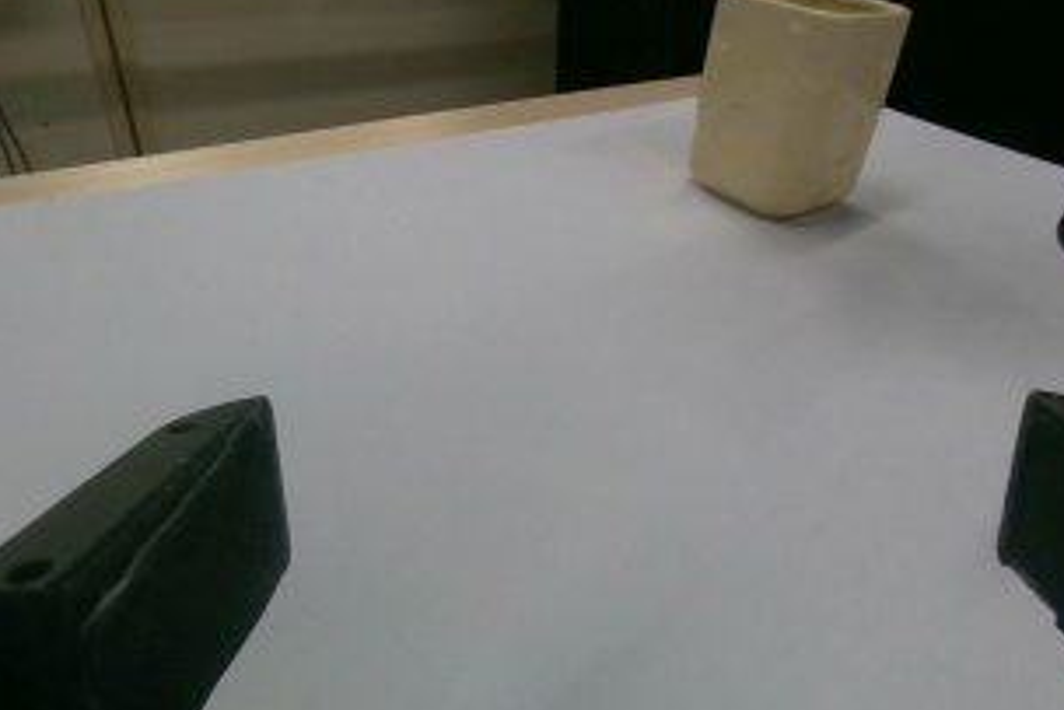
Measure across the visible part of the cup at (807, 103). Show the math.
Real size ≈ 9.6 cm
Opposite edges: (702, 77), (876, 120)
Size in the image = sqrt((876 - 702)^2 + (120 - 77)^2) = 179 px
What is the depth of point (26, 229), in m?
0.34
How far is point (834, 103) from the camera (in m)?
0.39
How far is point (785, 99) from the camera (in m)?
0.38
